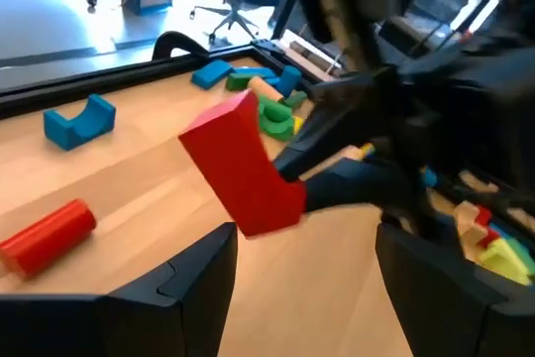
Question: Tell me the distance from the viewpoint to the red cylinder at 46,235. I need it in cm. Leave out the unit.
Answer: 22.4

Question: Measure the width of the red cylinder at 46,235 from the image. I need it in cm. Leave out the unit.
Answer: 3.1

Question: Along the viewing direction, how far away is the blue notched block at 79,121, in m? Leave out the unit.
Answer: 0.323

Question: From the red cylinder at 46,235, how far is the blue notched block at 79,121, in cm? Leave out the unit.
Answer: 14.4

